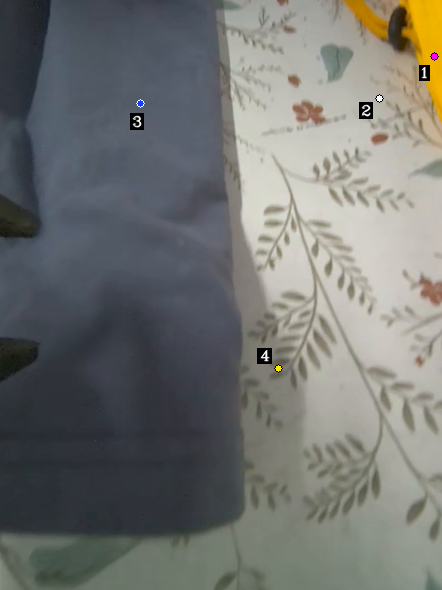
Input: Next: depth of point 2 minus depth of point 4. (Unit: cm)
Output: It's 6 cm deeper.
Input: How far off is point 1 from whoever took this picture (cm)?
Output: Depth: 19 cm.
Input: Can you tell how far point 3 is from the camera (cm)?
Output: 17 cm, roughly.
